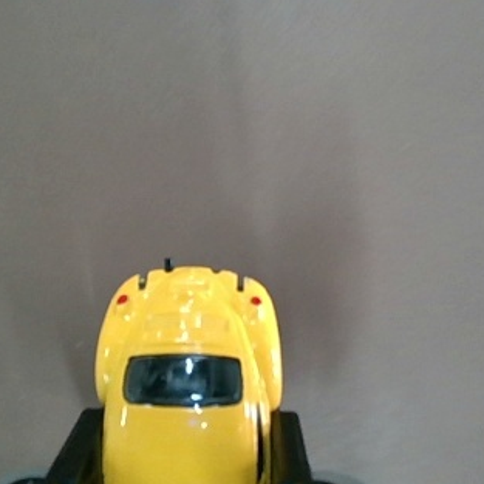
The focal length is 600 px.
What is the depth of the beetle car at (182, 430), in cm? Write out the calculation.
Actual size ≈ 3.8 cm
Edges: (104, 430), (269, 430)
Size in pixels = 269 − 104 = 165 px
Depth = focal length × actual size ÷ size in pixels = 600 × 3.8 ÷ 165 = 13.8 cm
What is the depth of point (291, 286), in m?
0.17
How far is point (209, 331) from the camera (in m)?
0.14
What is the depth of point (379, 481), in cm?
17.9
